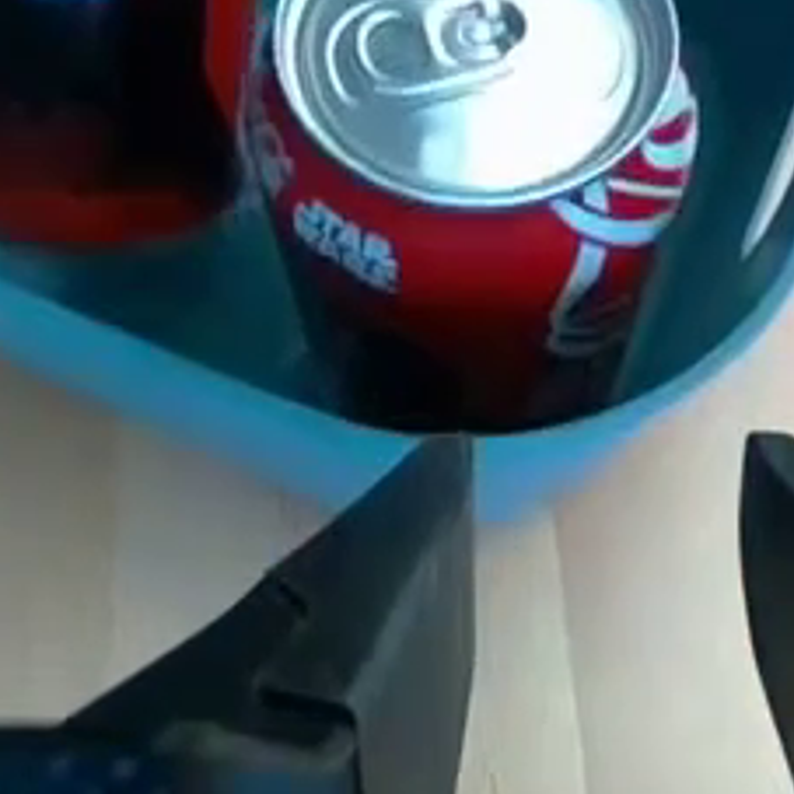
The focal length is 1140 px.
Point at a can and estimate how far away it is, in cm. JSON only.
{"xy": [470, 131], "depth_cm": 14.6}
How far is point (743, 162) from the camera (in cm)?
27.6
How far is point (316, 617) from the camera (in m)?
0.065
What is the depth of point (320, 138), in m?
0.145
